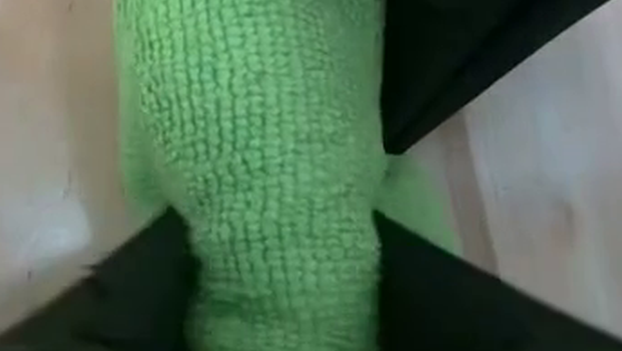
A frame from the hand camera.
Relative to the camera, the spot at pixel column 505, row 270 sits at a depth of 0.17 meters.
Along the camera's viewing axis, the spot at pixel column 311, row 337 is 0.09 meters out.
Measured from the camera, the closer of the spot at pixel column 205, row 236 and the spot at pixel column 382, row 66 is the spot at pixel column 205, row 236.
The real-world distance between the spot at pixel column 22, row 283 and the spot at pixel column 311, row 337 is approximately 0.05 meters.
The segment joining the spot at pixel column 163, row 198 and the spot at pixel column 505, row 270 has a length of 0.10 meters.
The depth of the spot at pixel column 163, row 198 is 0.10 meters.
